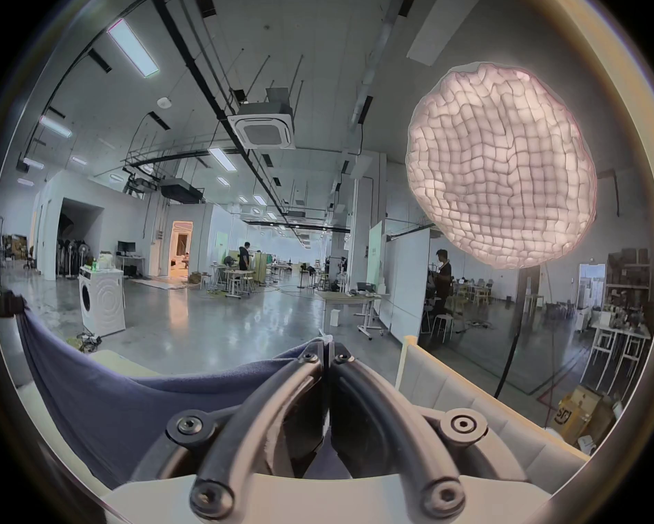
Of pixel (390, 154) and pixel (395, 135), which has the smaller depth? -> pixel (395, 135)
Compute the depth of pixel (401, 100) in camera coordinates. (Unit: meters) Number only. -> 3.38
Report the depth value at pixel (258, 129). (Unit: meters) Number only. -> 2.59
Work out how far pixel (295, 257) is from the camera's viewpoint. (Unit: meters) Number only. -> 7.42
